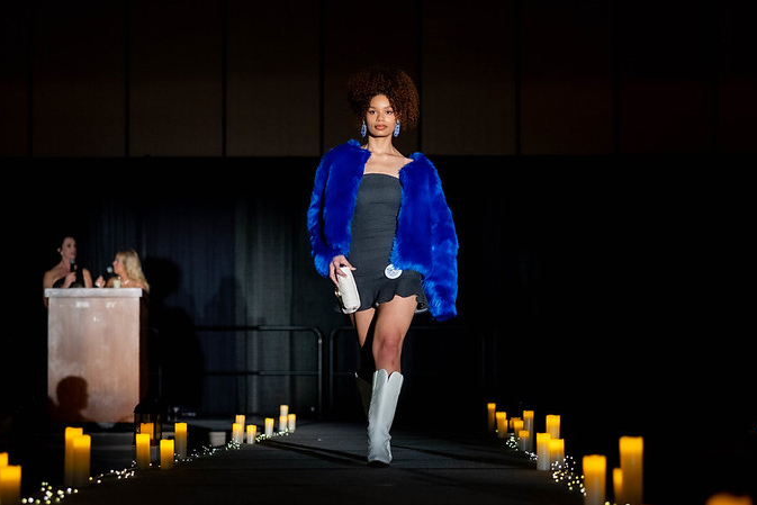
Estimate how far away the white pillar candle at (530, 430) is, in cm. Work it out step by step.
Edge pixels: (529, 410), (530, 451)
Real size ≈ 22.0 cm
Apparent size = √((530 - 529)² + (451 - 410)²) = 41 px
Focal length ≈ 1100 px
Distance from the camera = focal length × real size / apparent size = 1100 × 22.0 / 41 = 590.2 cm
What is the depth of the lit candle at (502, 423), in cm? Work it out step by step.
Edge pixels: (501, 411), (503, 438)
Real size ≈ 15.3 cm
Apparent size = √((503 - 501)² + (438 - 411)²) = 27 px
Distance from the camera = focal length × real size / apparent size = 1100 × 15.3 / 27 = 623.3 cm
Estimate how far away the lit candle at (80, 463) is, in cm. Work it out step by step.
Edge pixels: (82, 434), (82, 486)
Real size ≈ 18.1 cm
Apparent size = 486 - 434 = 52 px
Distance from the camera = focal length × real size / apparent size = 1100 × 18.1 / 52 = 382.9 cm
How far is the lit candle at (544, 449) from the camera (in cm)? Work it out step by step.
Edge pixels: (543, 432), (543, 471)
Real size ≈ 14.8 cm
Apparent size = 471 - 432 = 39 px
Distance from the camera = focal length × real size / apparent size = 1100 × 14.8 / 39 = 417.4 cm
